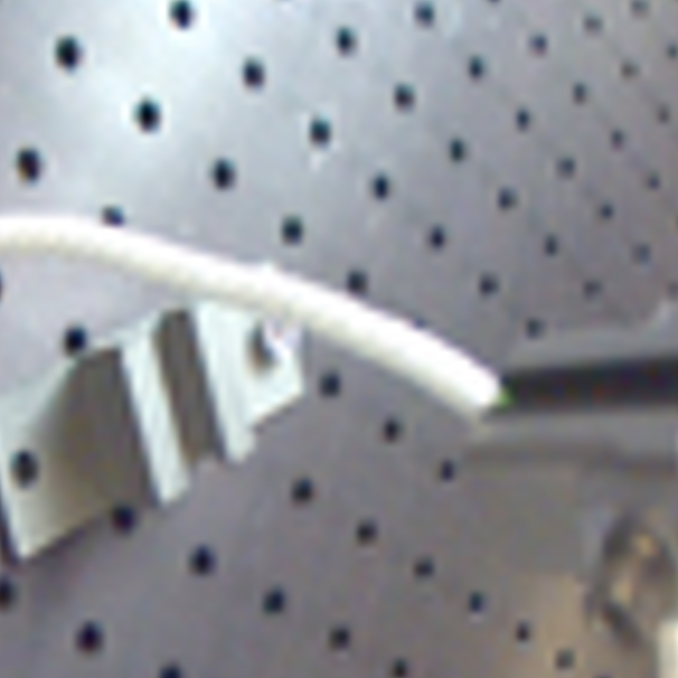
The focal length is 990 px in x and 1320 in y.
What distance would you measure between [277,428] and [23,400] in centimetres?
7.5

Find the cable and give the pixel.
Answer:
(164, 277)

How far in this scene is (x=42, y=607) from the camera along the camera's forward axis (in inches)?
9.02

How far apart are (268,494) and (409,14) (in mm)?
124

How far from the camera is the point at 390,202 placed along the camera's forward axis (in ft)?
0.987

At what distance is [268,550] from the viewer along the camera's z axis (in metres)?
0.269

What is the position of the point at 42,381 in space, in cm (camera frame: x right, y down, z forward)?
(-7.0, 0.7, 22.9)

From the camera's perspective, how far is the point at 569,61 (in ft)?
1.170

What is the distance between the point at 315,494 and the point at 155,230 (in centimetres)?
7.3

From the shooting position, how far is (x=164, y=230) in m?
0.254

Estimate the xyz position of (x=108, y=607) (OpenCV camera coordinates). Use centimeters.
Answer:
(-5.8, 5.0, 24.0)

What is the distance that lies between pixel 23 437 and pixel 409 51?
15.3cm

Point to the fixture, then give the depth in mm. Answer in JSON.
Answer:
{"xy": [136, 428], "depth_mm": 218}

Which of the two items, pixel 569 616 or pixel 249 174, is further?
pixel 569 616

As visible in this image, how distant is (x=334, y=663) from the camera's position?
0.923 ft

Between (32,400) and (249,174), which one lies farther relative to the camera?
(249,174)

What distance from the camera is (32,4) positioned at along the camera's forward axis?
234mm

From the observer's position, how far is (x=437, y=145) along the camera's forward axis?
0.314 metres

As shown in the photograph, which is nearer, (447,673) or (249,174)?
(249,174)
